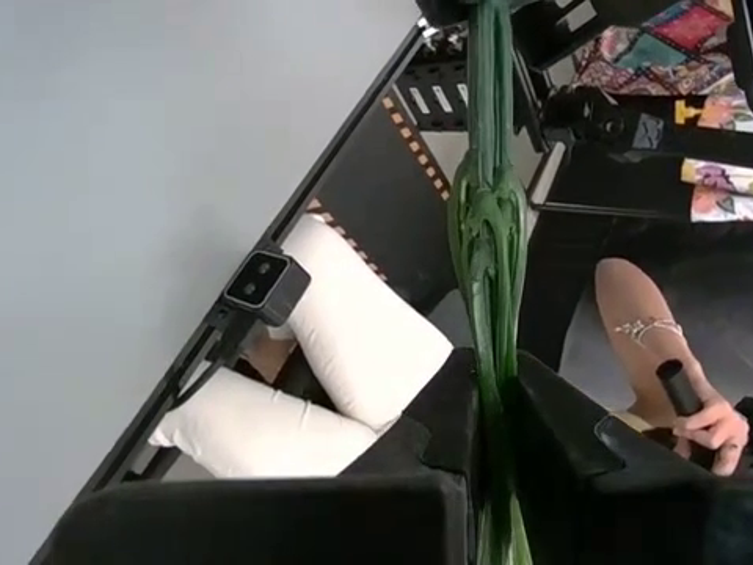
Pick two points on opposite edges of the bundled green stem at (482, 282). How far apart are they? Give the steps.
Physical size: about 1.2 cm
Endpoints: (458, 283), (522, 282)
Size in pixels = sqrt((522 - 458)^2 + (283 - 282)^2) = 64 px
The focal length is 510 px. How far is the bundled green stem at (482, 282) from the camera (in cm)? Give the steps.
Depth = focal length * physical size / size in pixels = 510 * 1.2 / 64 = 9.6 cm
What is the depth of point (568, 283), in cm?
219.1
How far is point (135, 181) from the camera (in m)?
0.32
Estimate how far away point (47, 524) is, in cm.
31.3
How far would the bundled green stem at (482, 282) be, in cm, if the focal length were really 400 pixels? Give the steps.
Depth = focal length * physical size / size in pixels = 400 * 1.2 / 64 = 7.5 cm
